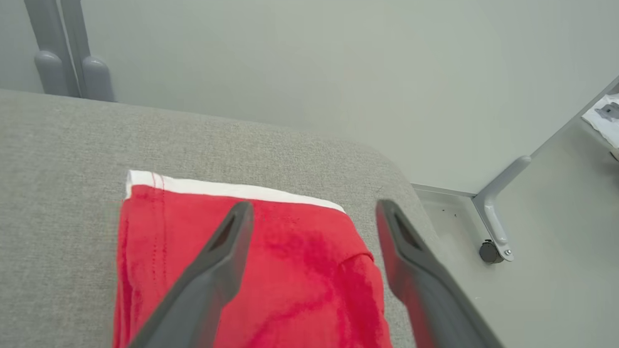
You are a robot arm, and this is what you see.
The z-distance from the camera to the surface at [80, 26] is 46 centimeters.
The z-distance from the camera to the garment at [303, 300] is 18 centimeters.
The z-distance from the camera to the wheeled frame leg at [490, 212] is 86 centimeters.
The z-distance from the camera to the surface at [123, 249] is 15 centimeters.
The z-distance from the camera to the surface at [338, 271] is 20 centimeters.
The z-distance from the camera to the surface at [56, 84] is 51 centimeters.
